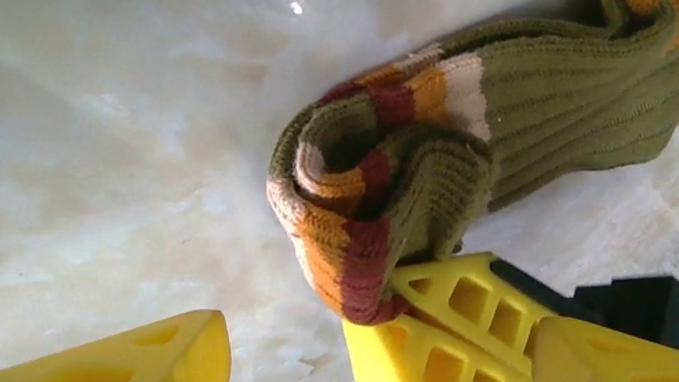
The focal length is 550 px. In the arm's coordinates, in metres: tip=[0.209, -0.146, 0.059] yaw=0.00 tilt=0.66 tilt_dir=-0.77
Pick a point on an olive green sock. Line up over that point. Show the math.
Olive green sock: pixel (566, 83)
Going straight down, the gripper lands at: (321, 231)
Offset right in the picture ≈ 0.073 m
Offset up in the picture ≈ -0.003 m
Picture right, in the arm's axes = (cos(yaw), sin(yaw)) = (cos(0.00), sin(0.00)) = (1.000, 0.000)
Picture up, in the arm's axes = (-sin(yaw), cos(yaw)) = (0.000, 1.000)
Move = offset right × picture right + offset up × picture up = 0.073 × (1.000, 0.000) + (-0.003) × (0.000, 1.000) = (0.073, -0.003) m
Goal = tip + move = (0.209, -0.146) + (0.073, -0.003) = (0.282, -0.149) m
Distance to move = √(0.073² + (-0.003)²) = 0.073 m
Lined up already (within 0.02 m)? 0.073 ≥ 0.02, so no
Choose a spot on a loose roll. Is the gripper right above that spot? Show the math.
Loose roll: pixel (360, 181)
Going straight down, the gripper lands at: (321, 231)
Offset right in the picture ≈ 0.010 m
Offset up in the picture ≈ 0.006 m
Picture right, in the arm's axes = (cos(yaw), sin(yaw)) = (cos(0.00), sin(0.00)) = (1.000, 0.000)
Picture up, in the arm's axes = (-sin(yaw), cos(yaw)) = (0.000, 1.000)
Move = offset right × picture right + offset up × picture up = 0.010 × (1.000, 0.000) + 0.006 × (0.000, 1.000) = (0.010, 0.006) m
Goal = tip + move = (0.209, -0.146) + (0.010, 0.006) = (0.219, -0.140) m
Distance to move = √(0.010² + 0.006²) = 0.012 m
Lined up (within 0.02 m)? 0.012 < 0.02, so yes
